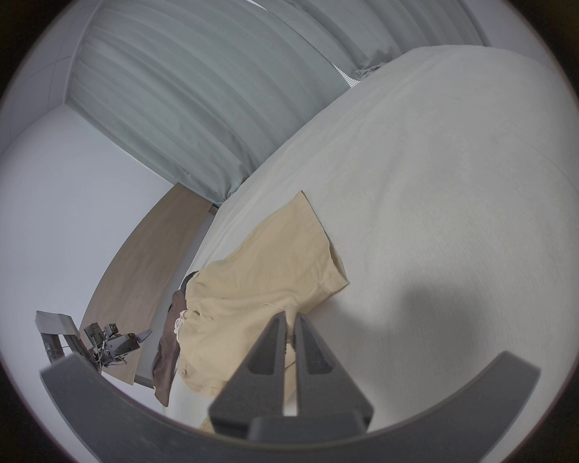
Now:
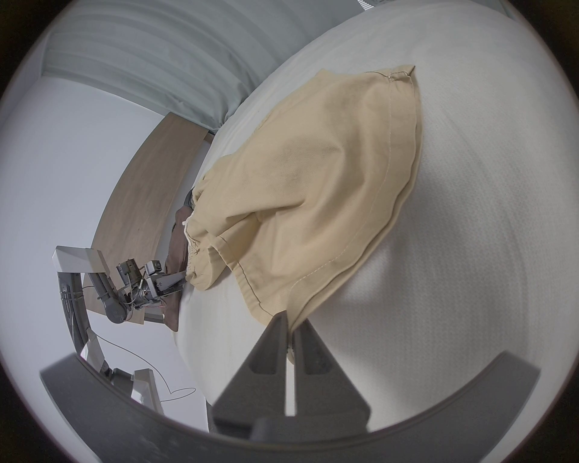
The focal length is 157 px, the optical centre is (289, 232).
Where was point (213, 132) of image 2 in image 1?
[216, 206]
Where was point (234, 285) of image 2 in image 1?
hidden
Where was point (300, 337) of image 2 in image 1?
on the gripper
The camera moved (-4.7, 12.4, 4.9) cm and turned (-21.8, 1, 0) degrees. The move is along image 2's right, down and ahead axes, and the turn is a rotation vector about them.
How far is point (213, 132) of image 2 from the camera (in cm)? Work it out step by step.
Same point in image 1: (216, 206)
Lens distortion: too large to triangulate
Estimated depth ≈ 114.3 cm
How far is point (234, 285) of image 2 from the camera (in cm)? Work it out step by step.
Same point in image 1: hidden, so can't triangulate
Estimated depth ≈ 20.5 cm
